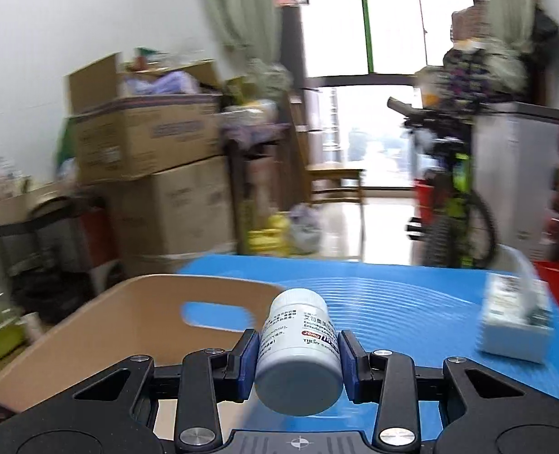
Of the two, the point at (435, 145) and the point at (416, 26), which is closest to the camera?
point at (435, 145)
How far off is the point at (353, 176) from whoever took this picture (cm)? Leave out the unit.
195.1
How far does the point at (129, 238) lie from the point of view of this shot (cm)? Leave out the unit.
105.8
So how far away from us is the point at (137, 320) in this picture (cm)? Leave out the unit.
35.1
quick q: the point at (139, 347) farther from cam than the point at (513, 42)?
No.
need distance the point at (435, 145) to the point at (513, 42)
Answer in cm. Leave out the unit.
136.5
